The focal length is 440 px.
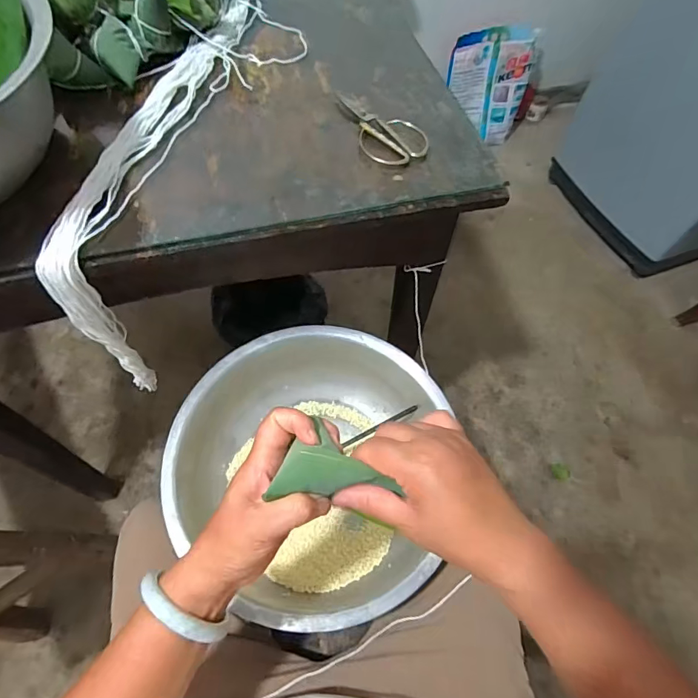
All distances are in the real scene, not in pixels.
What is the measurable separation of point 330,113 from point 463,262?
925 millimetres

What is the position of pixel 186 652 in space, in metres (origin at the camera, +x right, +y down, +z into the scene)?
(-0.118, 0.219, 0.316)

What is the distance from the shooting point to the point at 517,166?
169.2 centimetres

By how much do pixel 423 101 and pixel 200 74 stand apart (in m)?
0.283

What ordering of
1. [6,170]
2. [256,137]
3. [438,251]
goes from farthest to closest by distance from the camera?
[438,251] > [256,137] > [6,170]

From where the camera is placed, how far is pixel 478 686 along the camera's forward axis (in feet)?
1.535

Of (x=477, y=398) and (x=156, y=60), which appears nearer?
(x=156, y=60)

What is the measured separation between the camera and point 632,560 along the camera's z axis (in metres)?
1.030

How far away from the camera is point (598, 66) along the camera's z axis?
4.597 ft

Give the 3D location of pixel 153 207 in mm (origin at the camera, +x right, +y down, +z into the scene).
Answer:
(-199, -144, 445)

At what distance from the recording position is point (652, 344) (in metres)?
1.362

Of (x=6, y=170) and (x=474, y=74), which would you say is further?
(x=474, y=74)

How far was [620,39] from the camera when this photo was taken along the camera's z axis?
1312 mm

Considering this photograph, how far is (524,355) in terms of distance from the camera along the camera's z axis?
4.094 ft

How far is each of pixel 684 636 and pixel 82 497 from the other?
4.578 feet

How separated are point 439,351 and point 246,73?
93.8 centimetres

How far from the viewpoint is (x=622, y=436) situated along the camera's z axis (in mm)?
1205

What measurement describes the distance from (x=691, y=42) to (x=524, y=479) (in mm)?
1242

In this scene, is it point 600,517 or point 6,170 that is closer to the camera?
point 6,170

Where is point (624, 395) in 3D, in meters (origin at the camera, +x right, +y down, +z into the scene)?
(0.780, 0.131, 1.237)

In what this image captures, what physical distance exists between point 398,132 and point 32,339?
1.211 m

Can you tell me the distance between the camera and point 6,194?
423 mm

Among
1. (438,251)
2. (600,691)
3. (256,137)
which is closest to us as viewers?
(600,691)
